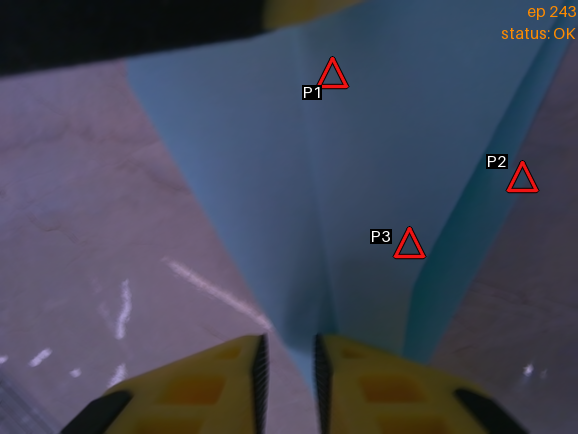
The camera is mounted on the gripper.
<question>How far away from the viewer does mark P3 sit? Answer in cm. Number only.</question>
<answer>8</answer>
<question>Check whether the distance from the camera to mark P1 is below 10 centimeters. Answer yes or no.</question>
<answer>yes</answer>
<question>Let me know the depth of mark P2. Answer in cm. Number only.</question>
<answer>6</answer>
